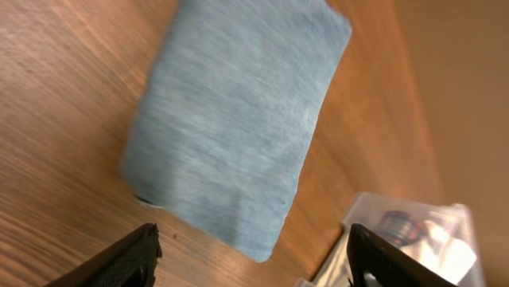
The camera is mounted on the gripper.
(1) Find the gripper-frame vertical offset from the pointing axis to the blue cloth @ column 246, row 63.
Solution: Up 3.9 cm.
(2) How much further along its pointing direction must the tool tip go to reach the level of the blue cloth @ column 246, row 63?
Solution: ~14.4 cm.
